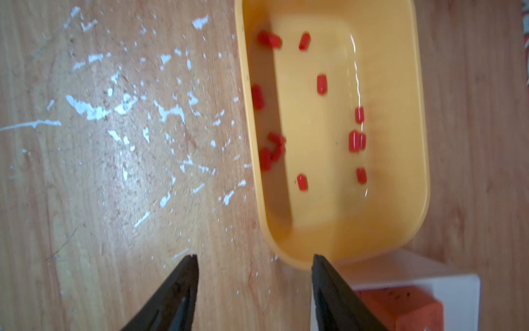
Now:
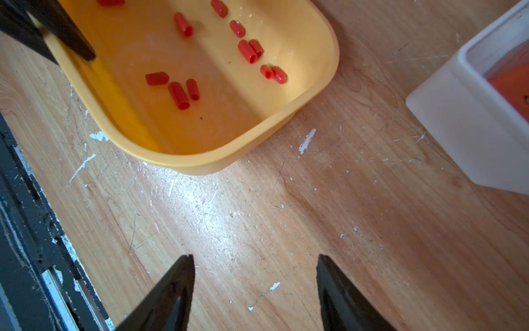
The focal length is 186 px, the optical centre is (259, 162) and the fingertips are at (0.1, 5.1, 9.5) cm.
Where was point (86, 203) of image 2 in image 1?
[12, 173]
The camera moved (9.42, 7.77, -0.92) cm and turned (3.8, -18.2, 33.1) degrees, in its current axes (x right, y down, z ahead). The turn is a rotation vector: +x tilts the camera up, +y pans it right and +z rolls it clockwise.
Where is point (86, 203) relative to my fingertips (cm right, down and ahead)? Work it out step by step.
In image 1: (12, 173)
Lens distortion: small
Without the rotation = (12, 173) rotated by (-3.8, 18.2, -33.1) degrees = (159, 268)
Shift in x = 159 − 86 = 73 px
Pixels from centre = 159 − 259 = -100 px
Depth = (focal length × move right − pixels from centre × move ahead) ÷ shift = (186 × 9.42 − (-100) × (-0.92)) ÷ 73 = (1752.12 − 92) ÷ 73 = 1660.12 ÷ 73 = 22.7 cm
Right of the camera ≈ -21.1 cm
Down from the camera ≈ 4.8 cm
From the fingertips = (right, down, depth) − fingertips = (-21.1, 4.8, 22.7) − (0.1, 5.1, 9.5) = (-21.2, -0.3, 13.2) cm
Between the fingers? no
